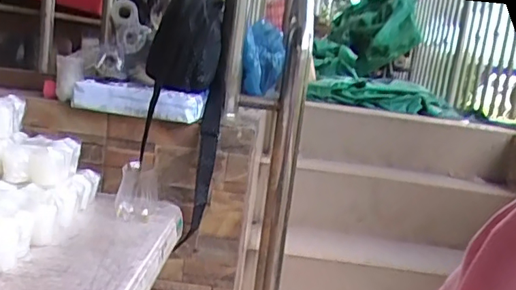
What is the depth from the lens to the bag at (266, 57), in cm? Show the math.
Opposite edges: (264, 19), (262, 95)
Actual size across the view ≈ 15.1 cm
Size in the image = √((264 − 262)² + (95 − 19)²) = 76 px
Focal length ≈ 540 px
Depth = focal length × actual size ÷ size in the image = 540 × 15.1 ÷ 76 = 107.3 cm
